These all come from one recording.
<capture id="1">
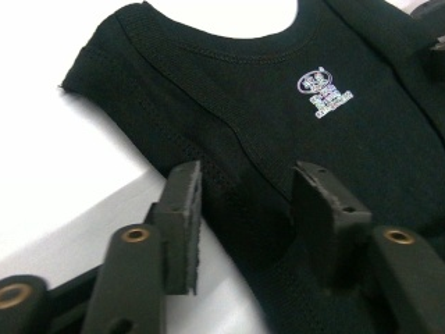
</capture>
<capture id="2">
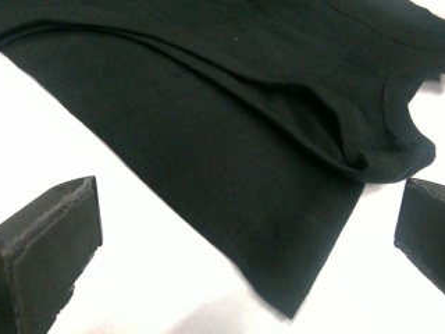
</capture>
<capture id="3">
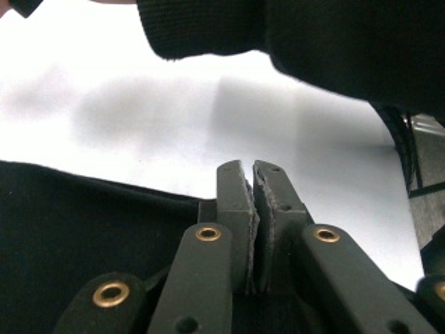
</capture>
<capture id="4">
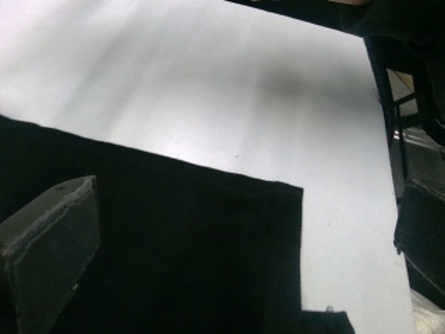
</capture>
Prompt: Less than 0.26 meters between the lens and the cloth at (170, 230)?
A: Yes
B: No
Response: A

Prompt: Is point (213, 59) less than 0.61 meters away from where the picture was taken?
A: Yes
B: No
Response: A

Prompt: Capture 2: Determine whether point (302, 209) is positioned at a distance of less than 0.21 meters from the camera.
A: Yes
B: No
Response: A

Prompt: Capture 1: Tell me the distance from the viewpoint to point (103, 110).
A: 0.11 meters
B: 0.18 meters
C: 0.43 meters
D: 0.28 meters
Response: A

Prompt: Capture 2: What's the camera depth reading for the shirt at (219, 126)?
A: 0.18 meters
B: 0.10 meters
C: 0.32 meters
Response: A

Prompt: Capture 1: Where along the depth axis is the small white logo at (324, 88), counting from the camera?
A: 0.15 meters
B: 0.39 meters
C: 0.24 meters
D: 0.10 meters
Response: A

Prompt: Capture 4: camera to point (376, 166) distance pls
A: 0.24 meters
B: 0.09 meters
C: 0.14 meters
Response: A

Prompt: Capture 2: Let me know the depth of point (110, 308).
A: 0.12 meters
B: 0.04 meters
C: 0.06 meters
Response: A

